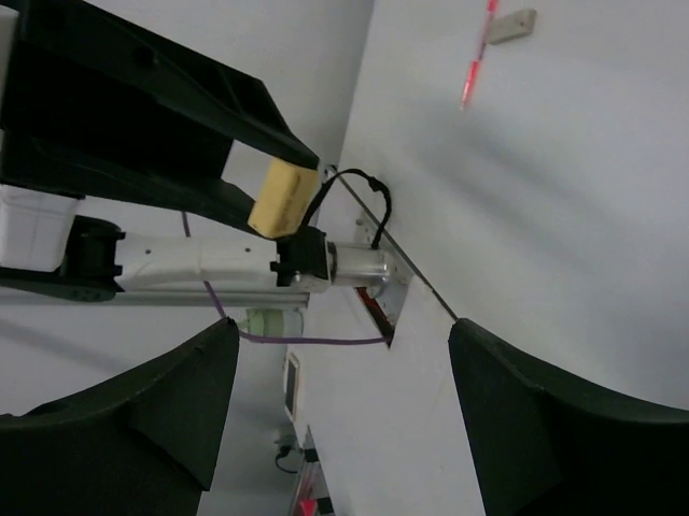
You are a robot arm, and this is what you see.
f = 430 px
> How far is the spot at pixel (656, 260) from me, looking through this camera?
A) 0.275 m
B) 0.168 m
A
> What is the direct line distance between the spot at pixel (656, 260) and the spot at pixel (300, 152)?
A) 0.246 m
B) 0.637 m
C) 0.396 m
A
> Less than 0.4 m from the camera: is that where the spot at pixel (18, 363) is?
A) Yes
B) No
B
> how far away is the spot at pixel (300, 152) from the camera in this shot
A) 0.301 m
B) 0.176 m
B
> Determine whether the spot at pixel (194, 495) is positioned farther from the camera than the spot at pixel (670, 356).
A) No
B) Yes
A
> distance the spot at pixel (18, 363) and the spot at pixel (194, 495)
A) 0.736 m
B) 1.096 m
B
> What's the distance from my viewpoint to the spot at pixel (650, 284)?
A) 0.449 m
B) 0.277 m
B
